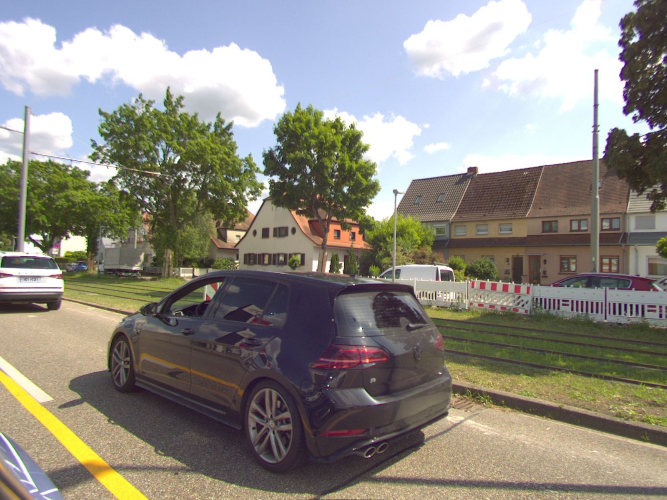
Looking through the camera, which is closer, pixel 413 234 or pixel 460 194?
pixel 413 234

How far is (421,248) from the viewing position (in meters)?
34.3

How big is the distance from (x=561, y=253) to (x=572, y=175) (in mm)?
7182

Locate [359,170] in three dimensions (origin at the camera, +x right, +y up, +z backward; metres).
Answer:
(1.20, 3.57, -19.17)

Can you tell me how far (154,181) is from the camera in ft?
120

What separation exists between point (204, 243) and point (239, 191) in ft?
69.3

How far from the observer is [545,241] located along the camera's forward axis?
29.9 metres

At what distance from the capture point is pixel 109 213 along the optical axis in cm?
4134

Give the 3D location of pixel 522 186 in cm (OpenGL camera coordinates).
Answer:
(1591, 522, -3444)

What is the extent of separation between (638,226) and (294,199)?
22.4 metres

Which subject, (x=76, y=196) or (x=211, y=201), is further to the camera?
(x=76, y=196)

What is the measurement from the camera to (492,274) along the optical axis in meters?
29.0

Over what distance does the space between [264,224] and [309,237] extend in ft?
23.6

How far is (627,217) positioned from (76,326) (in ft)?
101

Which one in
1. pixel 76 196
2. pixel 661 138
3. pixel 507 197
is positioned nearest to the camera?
pixel 661 138

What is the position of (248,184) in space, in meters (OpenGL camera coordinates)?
(-6.80, 5.08, -33.60)

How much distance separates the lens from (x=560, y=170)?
3344cm

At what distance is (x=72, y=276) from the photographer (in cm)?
1150

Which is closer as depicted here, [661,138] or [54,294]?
[54,294]

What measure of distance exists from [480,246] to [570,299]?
21.0 metres

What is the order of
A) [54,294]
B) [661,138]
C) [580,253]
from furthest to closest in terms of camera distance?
[580,253] > [661,138] > [54,294]

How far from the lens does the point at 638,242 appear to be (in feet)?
85.2

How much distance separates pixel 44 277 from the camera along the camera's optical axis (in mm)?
10878
